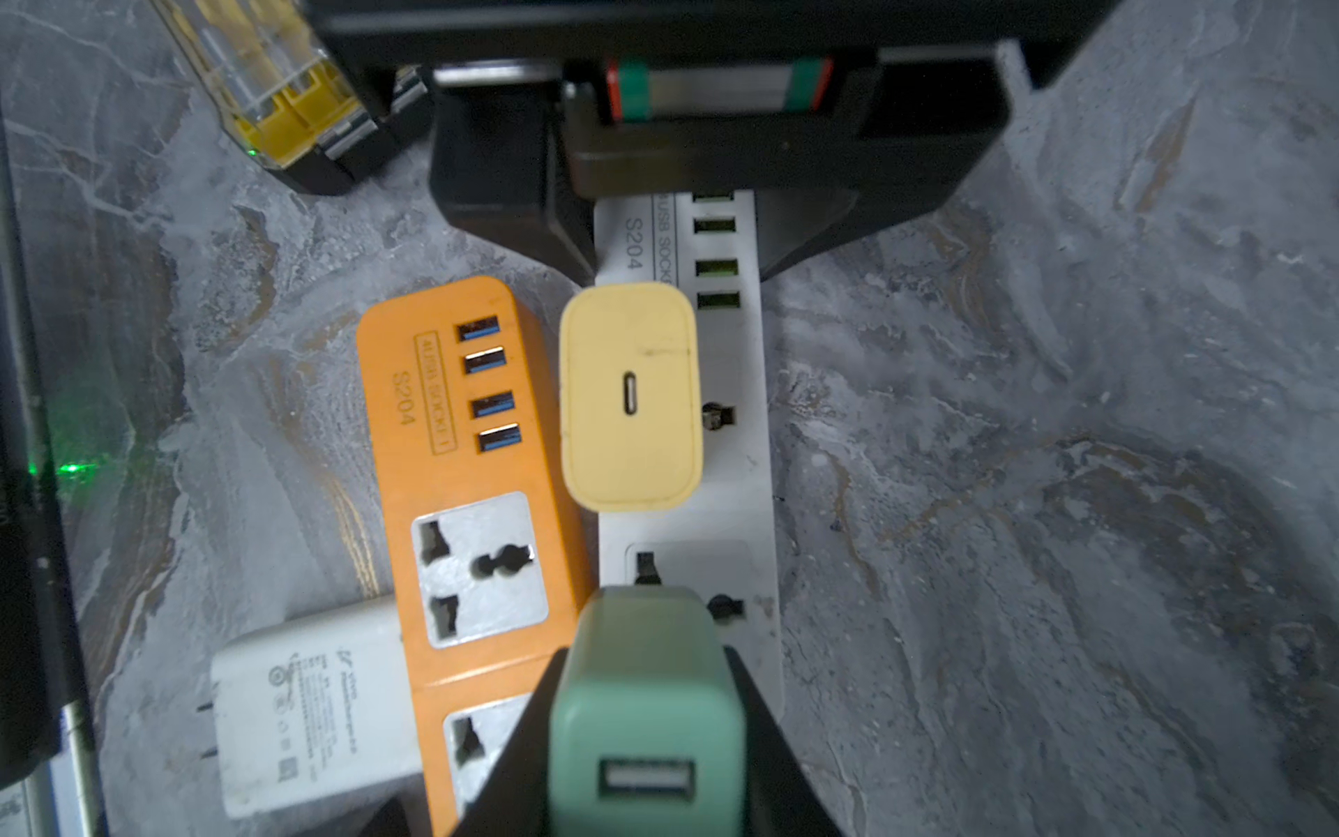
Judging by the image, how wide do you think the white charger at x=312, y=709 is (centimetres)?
I'd estimate 5.5 cm.
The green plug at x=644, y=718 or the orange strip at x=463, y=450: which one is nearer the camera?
The green plug is the nearer one.
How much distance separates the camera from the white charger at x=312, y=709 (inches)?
The depth is 5.1 in.
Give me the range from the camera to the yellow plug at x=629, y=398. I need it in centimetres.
9.3 cm or so.
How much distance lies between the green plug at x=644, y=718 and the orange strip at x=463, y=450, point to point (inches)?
Roughly 3.7 in in a straight line.
